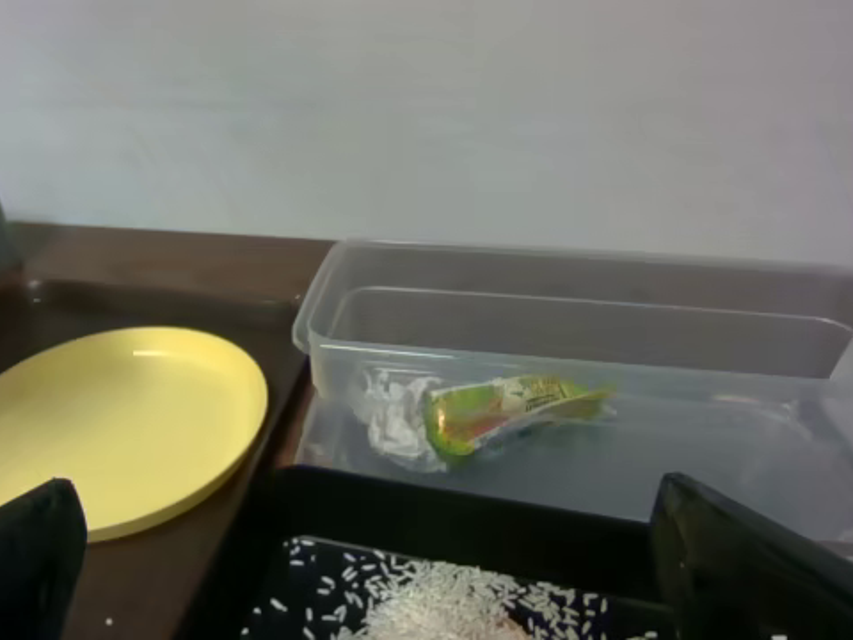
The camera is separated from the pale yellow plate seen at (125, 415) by 367 mm.
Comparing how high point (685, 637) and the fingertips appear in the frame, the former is lower.
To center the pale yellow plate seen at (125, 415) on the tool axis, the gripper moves 148 mm to the left and 138 mm down.
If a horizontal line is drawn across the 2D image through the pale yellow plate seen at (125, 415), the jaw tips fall below it.
